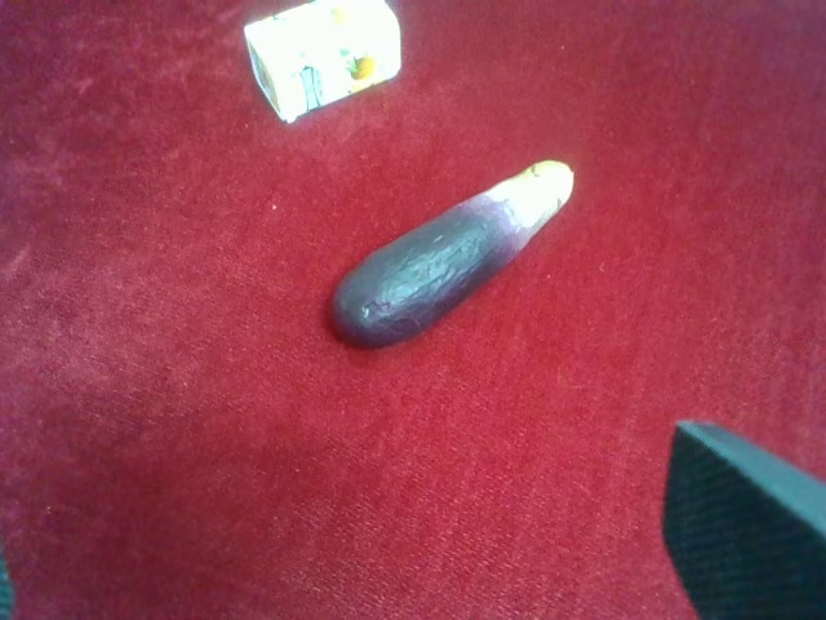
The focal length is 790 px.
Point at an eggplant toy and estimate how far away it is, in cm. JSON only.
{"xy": [439, 257], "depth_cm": 36.6}
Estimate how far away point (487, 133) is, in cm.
45.4
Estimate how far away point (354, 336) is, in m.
0.367
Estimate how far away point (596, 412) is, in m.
0.372
